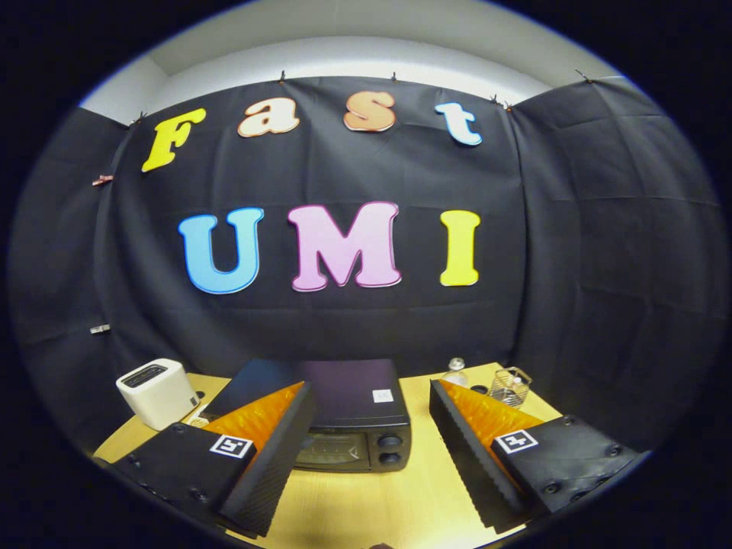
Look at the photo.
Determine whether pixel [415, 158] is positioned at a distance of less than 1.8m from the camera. yes
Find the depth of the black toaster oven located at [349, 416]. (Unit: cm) The camera is 30.5cm from the black toaster oven located at [349, 416].
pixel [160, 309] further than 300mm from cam yes
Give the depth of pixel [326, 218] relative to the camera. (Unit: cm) Somewhere near 79.8cm.
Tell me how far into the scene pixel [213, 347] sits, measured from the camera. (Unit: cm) Around 75.0cm.
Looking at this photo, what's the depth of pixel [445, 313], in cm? Maybe 89.2cm.
